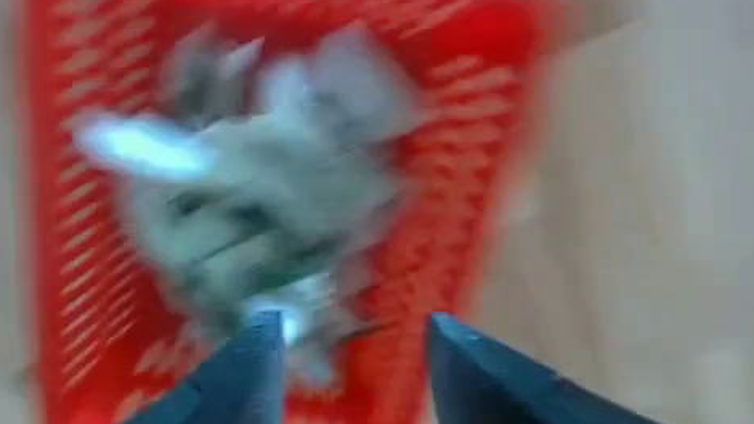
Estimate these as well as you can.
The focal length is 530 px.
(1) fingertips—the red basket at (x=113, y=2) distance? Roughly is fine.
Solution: 10 cm
